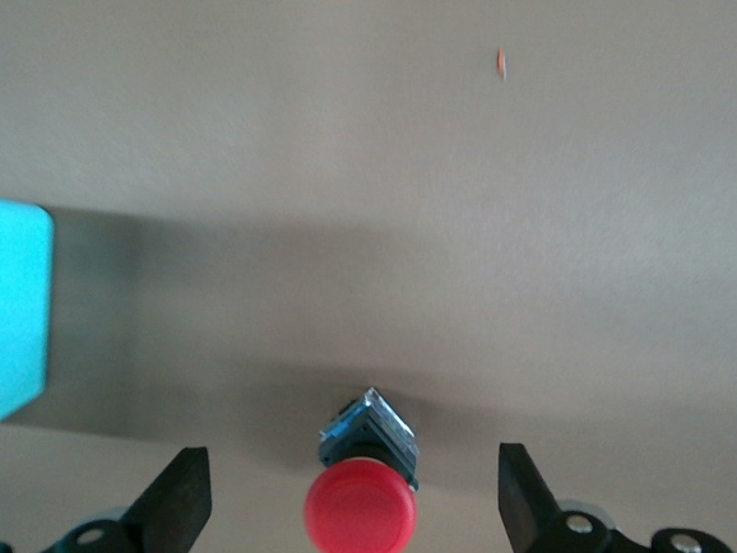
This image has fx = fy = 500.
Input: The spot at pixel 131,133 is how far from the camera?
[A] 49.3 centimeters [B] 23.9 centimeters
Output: [B] 23.9 centimeters
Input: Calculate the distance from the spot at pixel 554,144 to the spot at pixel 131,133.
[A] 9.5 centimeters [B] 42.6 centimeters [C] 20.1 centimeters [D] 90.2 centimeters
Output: [C] 20.1 centimeters
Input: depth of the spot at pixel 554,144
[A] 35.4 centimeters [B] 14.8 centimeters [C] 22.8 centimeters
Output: [C] 22.8 centimeters
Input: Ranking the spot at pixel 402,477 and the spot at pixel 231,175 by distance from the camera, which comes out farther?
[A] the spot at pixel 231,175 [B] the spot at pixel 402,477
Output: [A] the spot at pixel 231,175
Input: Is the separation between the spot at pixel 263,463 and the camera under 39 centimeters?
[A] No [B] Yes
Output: [B] Yes
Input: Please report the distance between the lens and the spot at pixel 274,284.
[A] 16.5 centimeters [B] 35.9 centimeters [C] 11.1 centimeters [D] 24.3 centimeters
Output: [D] 24.3 centimeters
